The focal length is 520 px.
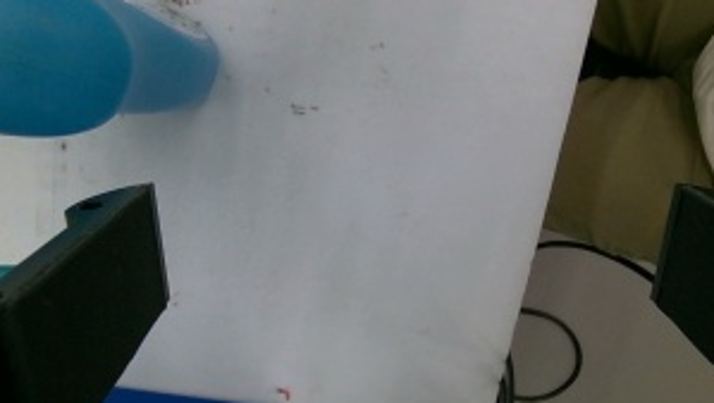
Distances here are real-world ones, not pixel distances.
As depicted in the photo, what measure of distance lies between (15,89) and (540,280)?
1.113 meters

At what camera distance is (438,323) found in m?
0.346

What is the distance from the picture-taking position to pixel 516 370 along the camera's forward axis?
3.834 ft

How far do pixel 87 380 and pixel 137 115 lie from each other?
0.835 feet

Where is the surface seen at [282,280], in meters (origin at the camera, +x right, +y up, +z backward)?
(-0.047, -0.050, -0.331)

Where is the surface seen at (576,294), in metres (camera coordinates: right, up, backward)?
(0.481, -0.203, -1.129)

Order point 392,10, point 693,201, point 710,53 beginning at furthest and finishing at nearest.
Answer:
point 710,53, point 392,10, point 693,201

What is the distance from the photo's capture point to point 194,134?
0.304m

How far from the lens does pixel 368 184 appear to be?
319 millimetres

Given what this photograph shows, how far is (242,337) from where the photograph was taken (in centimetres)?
33.8

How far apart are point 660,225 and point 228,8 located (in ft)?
1.342

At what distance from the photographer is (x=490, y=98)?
31.0 cm

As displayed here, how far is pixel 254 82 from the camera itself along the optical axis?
29.9 centimetres

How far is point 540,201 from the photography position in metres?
0.329

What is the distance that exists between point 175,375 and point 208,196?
12.4 cm

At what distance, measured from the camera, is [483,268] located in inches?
13.31

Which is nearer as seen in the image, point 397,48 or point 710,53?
point 397,48

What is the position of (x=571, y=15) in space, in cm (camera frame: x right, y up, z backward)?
(12.6, 11.0, -30.0)

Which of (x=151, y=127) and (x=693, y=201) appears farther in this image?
(x=151, y=127)

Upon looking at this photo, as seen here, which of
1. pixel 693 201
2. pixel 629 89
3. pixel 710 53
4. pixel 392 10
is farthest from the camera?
pixel 629 89

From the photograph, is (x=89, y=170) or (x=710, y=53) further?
(x=710, y=53)

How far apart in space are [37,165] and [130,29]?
184mm

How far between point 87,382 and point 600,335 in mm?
1263
